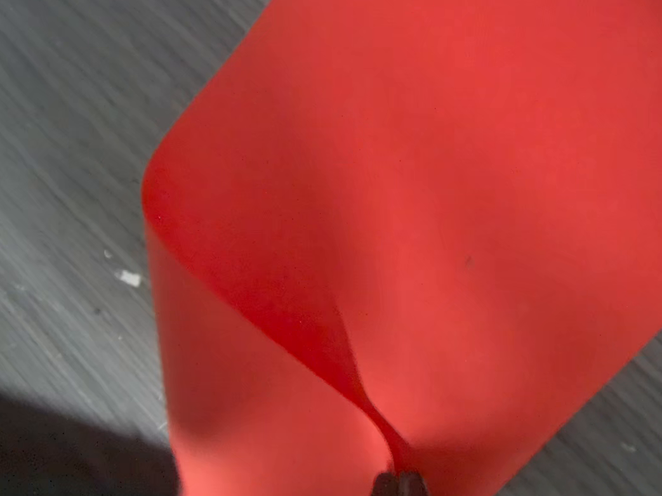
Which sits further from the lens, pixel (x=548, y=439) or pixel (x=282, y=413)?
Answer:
pixel (x=282, y=413)
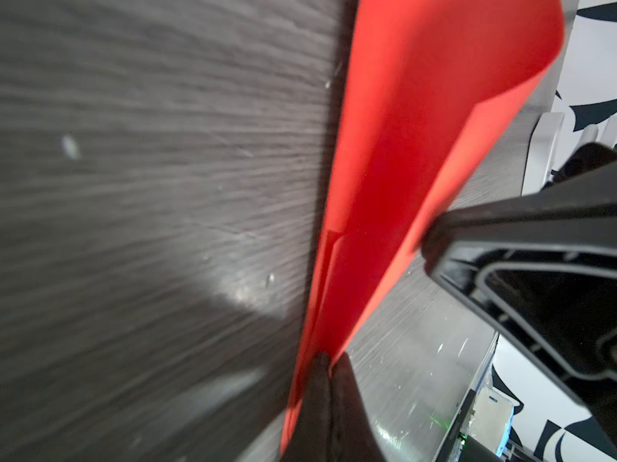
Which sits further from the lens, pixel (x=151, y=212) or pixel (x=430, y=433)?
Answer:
pixel (x=430, y=433)
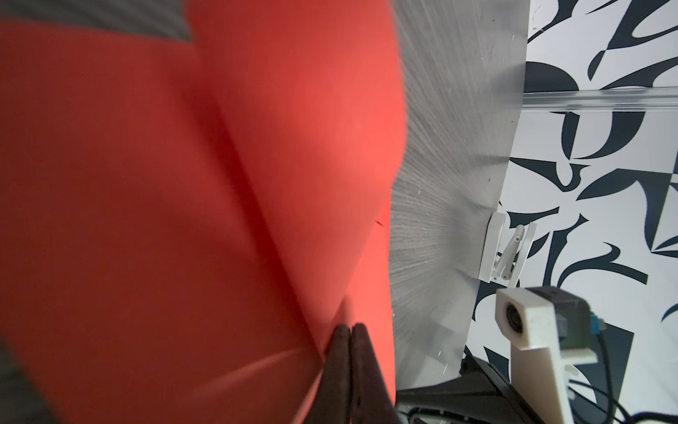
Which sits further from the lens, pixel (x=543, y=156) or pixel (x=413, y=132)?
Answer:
pixel (x=543, y=156)
